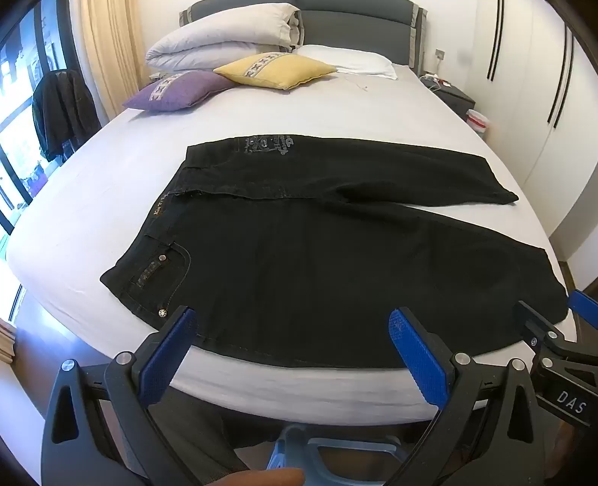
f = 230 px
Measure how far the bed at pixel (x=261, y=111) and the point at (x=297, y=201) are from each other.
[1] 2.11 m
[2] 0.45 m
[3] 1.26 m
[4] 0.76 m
2
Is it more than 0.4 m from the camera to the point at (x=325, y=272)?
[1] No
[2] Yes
1
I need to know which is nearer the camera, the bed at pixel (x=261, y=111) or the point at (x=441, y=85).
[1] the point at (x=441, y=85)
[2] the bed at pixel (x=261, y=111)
2
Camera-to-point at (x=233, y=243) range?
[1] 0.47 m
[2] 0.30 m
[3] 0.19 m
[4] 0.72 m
2
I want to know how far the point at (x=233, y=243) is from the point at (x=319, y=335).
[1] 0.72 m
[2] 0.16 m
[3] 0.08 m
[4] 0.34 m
2
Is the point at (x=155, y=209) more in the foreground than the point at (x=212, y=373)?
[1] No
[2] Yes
1
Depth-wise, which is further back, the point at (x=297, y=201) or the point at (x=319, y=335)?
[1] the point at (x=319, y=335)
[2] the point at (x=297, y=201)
2
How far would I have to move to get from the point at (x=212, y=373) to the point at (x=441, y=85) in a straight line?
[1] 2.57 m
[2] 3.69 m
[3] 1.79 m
1
